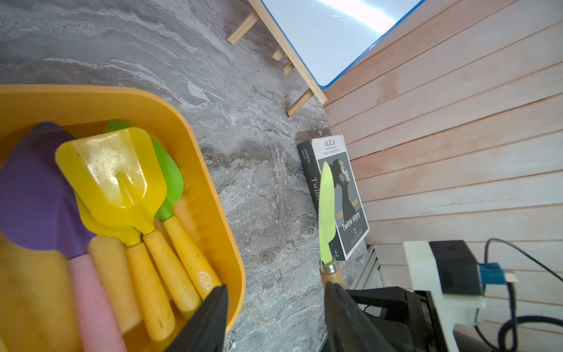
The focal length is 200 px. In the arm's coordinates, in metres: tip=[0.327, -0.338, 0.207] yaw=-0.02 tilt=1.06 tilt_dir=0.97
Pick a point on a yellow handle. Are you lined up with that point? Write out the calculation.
Yellow handle: pixel (204, 277)
Where the gripper would land if lowered straight down: (164, 272)
Error right in the image ~ 0.039 m
Error up in the image ~ -0.006 m
Image right, in the arm's axes = (cos(yaw), sin(yaw)) = (cos(-0.02), sin(-0.02)) = (1.000, -0.020)
Image up, in the arm's axes = (-sin(yaw), cos(yaw)) = (0.020, 1.000)
Move = error right * image right + error up * image up = 0.039 * (1.000, -0.020) + (-0.006) * (0.020, 1.000) = (0.039, -0.007) m
Target = tip + move = (0.327, -0.338) + (0.039, -0.007) = (0.366, -0.345) m
Distance to move = sqrt(0.039**2 + (-0.007)**2) = 0.040 m
Lined up (within 0.02 m)? 0.040 >= 0.02, so no
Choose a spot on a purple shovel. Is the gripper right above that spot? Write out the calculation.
Purple shovel: pixel (42, 224)
Where the gripper would land if lowered straight down: (164, 272)
Error right in the image ~ -0.098 m
Error up in the image ~ 0.039 m
Image right, in the arm's axes = (cos(yaw), sin(yaw)) = (cos(-0.02), sin(-0.02)) = (1.000, -0.020)
Image up, in the arm's axes = (-sin(yaw), cos(yaw)) = (0.020, 1.000)
Move = error right * image right + error up * image up = -0.098 * (1.000, -0.020) + 0.039 * (0.020, 1.000) = (-0.097, 0.041) m
Target = tip + move = (0.327, -0.338) + (-0.097, 0.041) = (0.230, -0.297) m
Distance to move = sqrt((-0.097)**2 + 0.041**2) = 0.105 m
Lined up (within 0.02 m)? 0.105 >= 0.02, so no
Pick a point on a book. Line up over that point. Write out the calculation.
Book: pixel (323, 149)
Where the gripper would land if lowered straight down: (164, 272)
Error right in the image ~ 0.301 m
Error up in the image ~ 0.237 m
Image right, in the arm's axes = (cos(yaw), sin(yaw)) = (cos(-0.02), sin(-0.02)) = (1.000, -0.020)
Image up, in the arm's axes = (-sin(yaw), cos(yaw)) = (0.020, 1.000)
Move = error right * image right + error up * image up = 0.301 * (1.000, -0.020) + 0.237 * (0.020, 1.000) = (0.306, 0.231) m
Target = tip + move = (0.327, -0.338) + (0.306, 0.231) = (0.633, -0.107) m
Distance to move = sqrt(0.306**2 + 0.231**2) = 0.383 m
Lined up before the move (within 0.02 m)? 0.383 >= 0.02, so no
